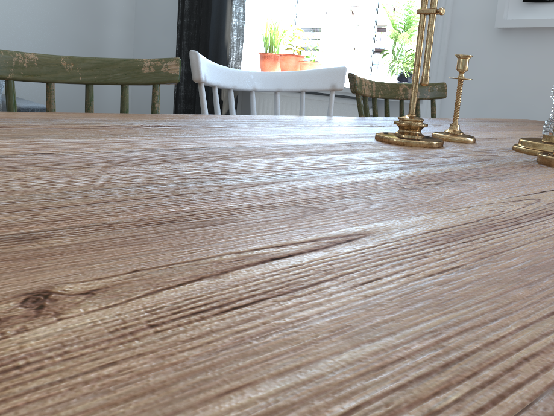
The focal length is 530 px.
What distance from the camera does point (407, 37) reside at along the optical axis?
2823mm

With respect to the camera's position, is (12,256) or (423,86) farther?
(423,86)

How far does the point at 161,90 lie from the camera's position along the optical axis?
14.5 ft

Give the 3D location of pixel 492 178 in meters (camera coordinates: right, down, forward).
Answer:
(0.24, -0.03, 0.60)

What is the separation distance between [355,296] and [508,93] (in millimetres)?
2227

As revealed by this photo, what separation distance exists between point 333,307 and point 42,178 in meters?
0.29

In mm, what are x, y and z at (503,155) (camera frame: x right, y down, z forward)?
(357, -82, 832)

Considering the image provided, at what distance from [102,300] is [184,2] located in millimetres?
3824

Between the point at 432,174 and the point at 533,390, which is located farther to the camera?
the point at 432,174

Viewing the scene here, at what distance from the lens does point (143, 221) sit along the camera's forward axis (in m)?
0.33

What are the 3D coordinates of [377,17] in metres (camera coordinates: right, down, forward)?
(0.64, -1.20, 3.24)

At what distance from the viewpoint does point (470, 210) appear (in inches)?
17.2

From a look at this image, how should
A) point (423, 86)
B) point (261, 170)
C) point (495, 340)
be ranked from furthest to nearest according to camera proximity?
point (423, 86), point (261, 170), point (495, 340)

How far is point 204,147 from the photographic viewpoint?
657 mm

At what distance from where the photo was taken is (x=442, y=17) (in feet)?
7.72

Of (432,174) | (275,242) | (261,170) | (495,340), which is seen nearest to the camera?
(495,340)

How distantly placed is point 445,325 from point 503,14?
2262 millimetres

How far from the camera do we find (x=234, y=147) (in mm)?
672

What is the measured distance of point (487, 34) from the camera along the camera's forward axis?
2.23 metres

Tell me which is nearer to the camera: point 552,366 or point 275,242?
point 552,366

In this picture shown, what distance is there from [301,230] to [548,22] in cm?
210

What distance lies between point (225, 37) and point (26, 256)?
3402 mm

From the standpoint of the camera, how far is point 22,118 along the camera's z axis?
2.48ft
